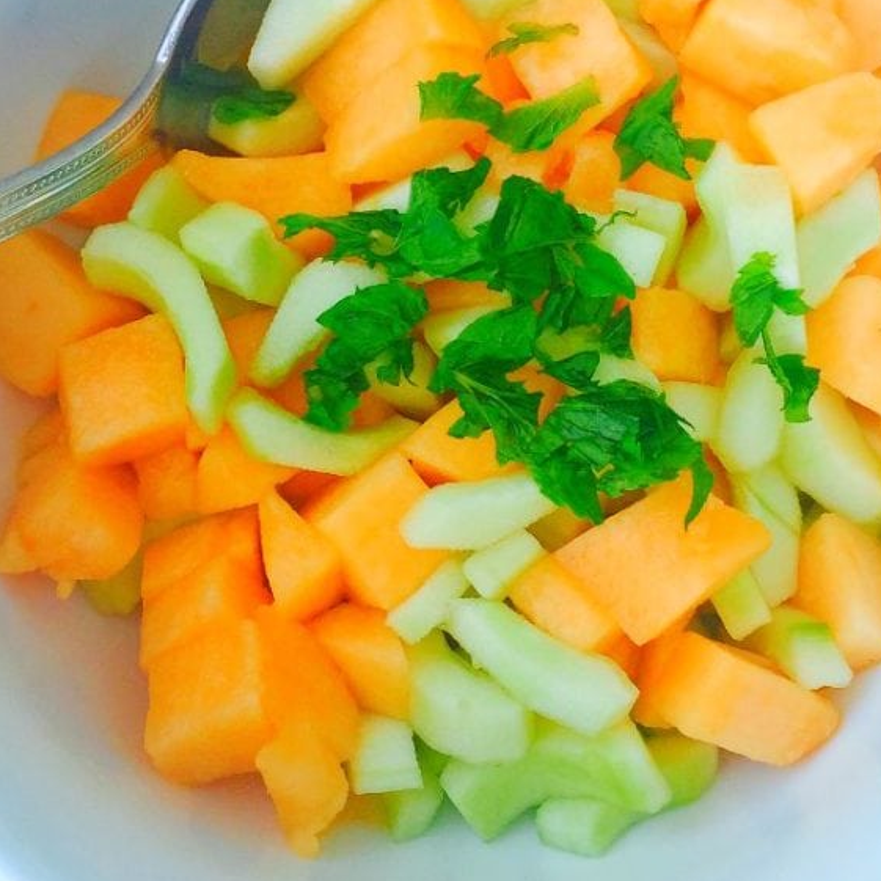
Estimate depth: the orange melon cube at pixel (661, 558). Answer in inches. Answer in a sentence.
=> From the lens, the orange melon cube at pixel (661, 558) is about 13.0 in away.
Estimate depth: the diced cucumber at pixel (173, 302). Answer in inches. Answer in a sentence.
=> From the lens, the diced cucumber at pixel (173, 302) is about 13.3 in away.
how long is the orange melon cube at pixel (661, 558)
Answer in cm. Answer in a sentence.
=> Physically, the orange melon cube at pixel (661, 558) is about 2.7 cm in length.
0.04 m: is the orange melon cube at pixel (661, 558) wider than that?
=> No
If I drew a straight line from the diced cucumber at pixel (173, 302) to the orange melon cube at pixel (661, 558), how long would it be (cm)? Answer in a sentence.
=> The distance of the diced cucumber at pixel (173, 302) from the orange melon cube at pixel (661, 558) is about 7.8 cm.
